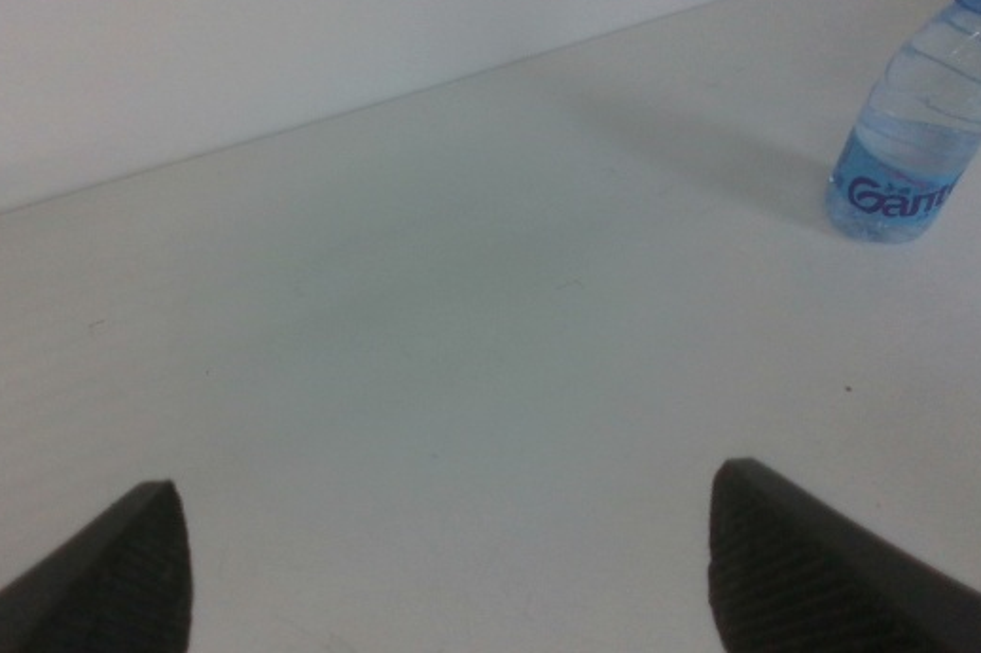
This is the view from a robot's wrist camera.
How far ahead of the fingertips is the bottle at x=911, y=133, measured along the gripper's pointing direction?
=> Approximately 36.7 centimetres
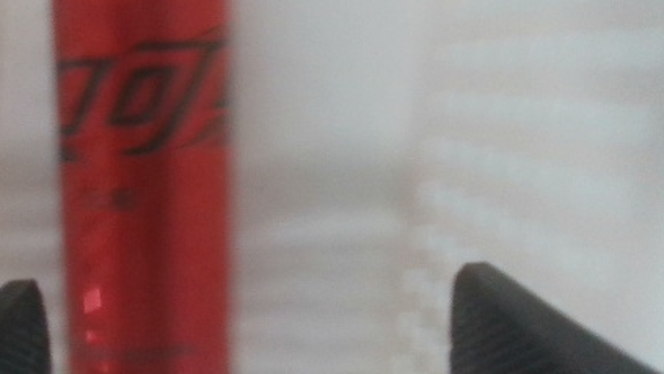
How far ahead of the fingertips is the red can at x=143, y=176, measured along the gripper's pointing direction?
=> Approximately 7.8 centimetres
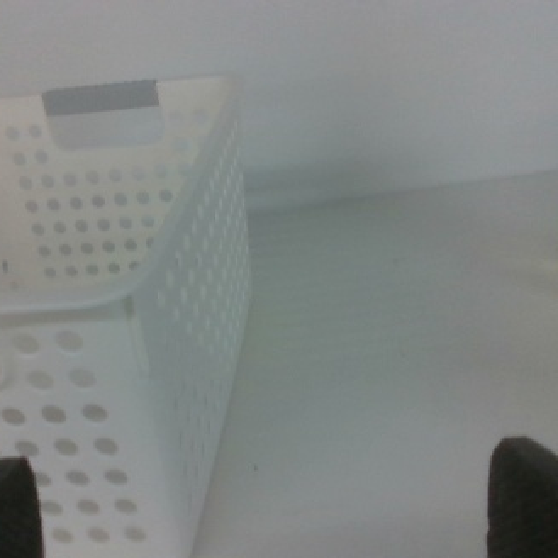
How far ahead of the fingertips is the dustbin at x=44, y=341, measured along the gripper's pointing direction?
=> Approximately 12.4 centimetres
